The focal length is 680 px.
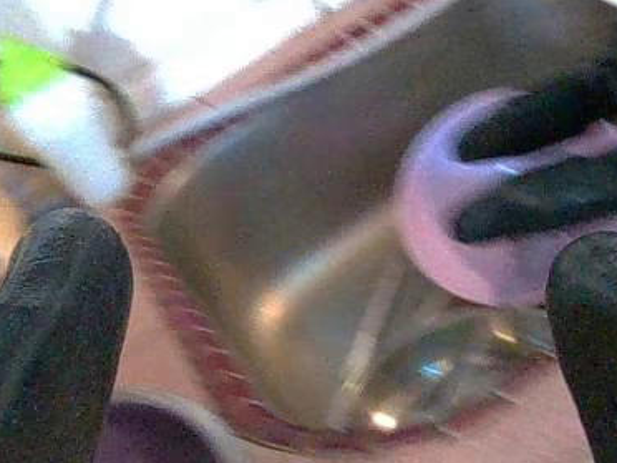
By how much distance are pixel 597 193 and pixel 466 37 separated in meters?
0.306

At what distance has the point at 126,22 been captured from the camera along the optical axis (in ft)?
1.656

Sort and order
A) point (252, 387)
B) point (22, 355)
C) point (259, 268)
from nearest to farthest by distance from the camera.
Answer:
point (22, 355), point (252, 387), point (259, 268)

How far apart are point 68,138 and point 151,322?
0.160m

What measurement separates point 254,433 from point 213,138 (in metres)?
0.278

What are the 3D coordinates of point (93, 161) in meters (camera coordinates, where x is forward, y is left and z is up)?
(0.426, 0.138, 0.044)

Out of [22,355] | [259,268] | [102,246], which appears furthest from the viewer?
[259,268]

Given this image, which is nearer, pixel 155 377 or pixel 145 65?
pixel 155 377

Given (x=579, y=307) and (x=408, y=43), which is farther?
(x=408, y=43)

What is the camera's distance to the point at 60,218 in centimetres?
9.1

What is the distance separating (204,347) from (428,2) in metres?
0.338

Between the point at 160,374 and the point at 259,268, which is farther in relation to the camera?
the point at 259,268

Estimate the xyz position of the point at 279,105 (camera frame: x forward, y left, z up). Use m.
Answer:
(0.479, 0.021, 0.089)

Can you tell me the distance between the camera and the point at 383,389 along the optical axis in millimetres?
384

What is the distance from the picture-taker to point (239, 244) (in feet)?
1.564

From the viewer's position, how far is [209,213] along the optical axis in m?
0.461

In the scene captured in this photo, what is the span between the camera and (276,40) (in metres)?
0.561

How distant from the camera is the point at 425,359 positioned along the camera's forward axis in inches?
15.39

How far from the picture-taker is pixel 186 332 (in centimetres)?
29.7

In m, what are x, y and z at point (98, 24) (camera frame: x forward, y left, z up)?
(0.496, 0.157, 0.154)

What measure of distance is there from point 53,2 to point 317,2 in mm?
212

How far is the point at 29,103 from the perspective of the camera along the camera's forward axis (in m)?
0.395

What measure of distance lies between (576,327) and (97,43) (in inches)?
18.75
